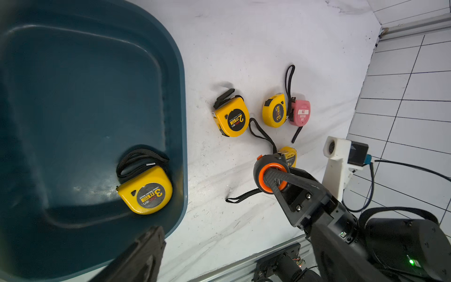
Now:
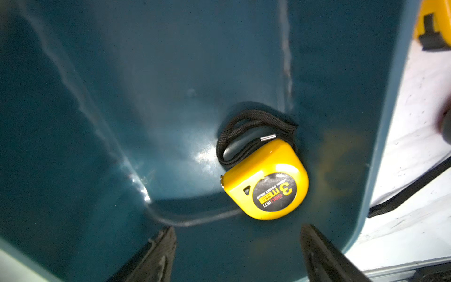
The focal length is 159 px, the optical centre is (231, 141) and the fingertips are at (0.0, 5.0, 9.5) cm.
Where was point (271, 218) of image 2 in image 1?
[148, 213]
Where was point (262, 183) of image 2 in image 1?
[143, 188]
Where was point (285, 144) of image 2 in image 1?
[160, 168]
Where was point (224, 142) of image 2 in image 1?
[122, 165]
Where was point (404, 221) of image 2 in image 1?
[240, 222]
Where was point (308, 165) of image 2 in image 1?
[173, 181]
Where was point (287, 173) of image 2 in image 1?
[159, 183]
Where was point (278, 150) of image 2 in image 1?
[155, 170]
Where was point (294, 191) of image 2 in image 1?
[163, 194]
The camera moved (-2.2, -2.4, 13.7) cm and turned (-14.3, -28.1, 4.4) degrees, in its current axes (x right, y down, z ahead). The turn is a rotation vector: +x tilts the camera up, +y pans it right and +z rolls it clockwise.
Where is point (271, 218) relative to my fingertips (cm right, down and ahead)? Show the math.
Match in image 1: (148, 213)
Lens distortion: small
Without the rotation = (148, 213) rotated by (14.3, 28.1, -4.4) degrees = (239, 166)
Shift in y = 166 - 218 = -52 px
Pixels from centre = 166 - 141 = 25 px
Depth = (focal length · move down - pixels from centre · move ahead) / shift = (159 · (-2.4) - 25 · 13.7) / (-52) = (-381.6 - 342.5) / (-52) = -724.1 / (-52) = 13.9 cm
Right of the camera ≈ 3.5 cm
Down from the camera ≈ 6.4 cm
From the fingertips = (right, down, depth) - fingertips = (3.5, 6.4, 13.9) - (0.0, 5.0, 9.5) = (3.5, 1.4, 4.4) cm
Would closing now pinch that exact spot? no
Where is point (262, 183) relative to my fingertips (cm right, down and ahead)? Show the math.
Match in image 1: (143, 188)
Lens distortion: small
Without the rotation = (143, 188) rotated by (14.3, 28.1, -4.4) degrees = (232, 146)
Shift in y = 146 - 183 = -37 px
Pixels from centre = 146 - 141 = 5 px
Depth = (focal length · move down - pixels from centre · move ahead) / shift = (159 · (-2.4) - 5 · 13.7) / (-37) = (-381.6 - 68.5) / (-37) = -450.1 / (-37) = 12.2 cm
Right of the camera ≈ 2.4 cm
Down from the camera ≈ 3.0 cm
From the fingertips = (right, down, depth) - fingertips = (2.4, 3.0, 12.2) - (0.0, 5.0, 9.5) = (2.4, -2.0, 2.7) cm
Would closing now pinch that exact spot? no
